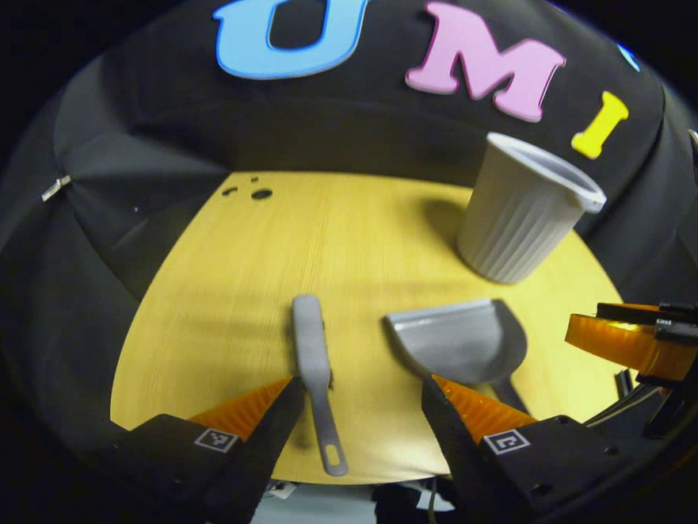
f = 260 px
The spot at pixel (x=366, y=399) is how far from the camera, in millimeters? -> 278 mm
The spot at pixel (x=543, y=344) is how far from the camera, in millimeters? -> 327 mm
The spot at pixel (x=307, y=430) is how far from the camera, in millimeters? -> 246 mm
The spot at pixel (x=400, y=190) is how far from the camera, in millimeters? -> 648 mm
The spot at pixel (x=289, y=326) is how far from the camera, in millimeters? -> 346 mm
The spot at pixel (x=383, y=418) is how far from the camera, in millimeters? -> 260 mm
